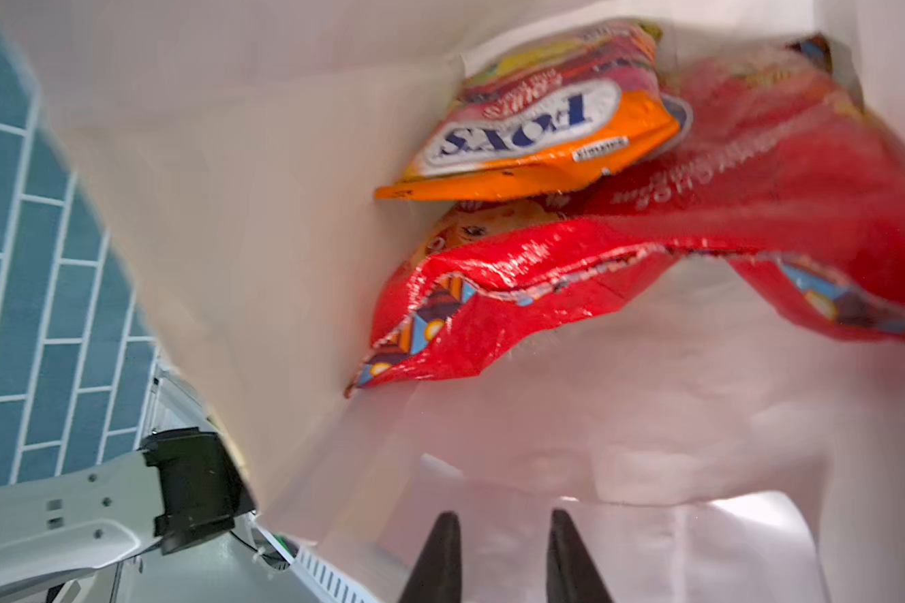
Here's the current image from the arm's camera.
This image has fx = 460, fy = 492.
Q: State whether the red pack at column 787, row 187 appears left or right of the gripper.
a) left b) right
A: b
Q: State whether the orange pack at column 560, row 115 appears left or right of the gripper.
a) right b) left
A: a
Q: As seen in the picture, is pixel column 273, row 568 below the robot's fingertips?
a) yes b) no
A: a
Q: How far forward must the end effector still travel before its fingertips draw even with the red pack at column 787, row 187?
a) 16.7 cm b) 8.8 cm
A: b
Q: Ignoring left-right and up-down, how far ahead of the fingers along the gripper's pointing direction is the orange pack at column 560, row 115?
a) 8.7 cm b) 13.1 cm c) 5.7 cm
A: b
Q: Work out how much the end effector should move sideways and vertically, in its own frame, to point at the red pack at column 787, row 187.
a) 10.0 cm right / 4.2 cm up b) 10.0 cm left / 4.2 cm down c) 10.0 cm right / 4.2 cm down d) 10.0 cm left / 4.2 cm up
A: a
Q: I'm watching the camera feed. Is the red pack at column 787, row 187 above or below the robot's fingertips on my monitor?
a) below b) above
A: b
